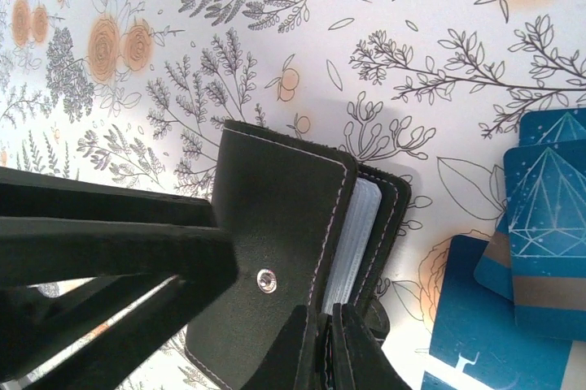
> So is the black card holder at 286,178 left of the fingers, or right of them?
Left, no doubt.
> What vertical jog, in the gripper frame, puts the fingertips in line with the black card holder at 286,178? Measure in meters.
Move the gripper 0.026 meters up.
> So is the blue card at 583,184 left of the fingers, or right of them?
Right, no doubt.
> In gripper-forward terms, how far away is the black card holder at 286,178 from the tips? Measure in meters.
0.039 meters forward.
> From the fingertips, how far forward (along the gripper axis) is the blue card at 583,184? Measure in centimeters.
The blue card at 583,184 is 1.5 centimeters ahead.
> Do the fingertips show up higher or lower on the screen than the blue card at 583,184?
In the picture, the fingertips appear lower than the blue card at 583,184.
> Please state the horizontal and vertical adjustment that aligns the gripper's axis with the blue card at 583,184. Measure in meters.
Shift 0.067 meters right and 0.035 meters up.
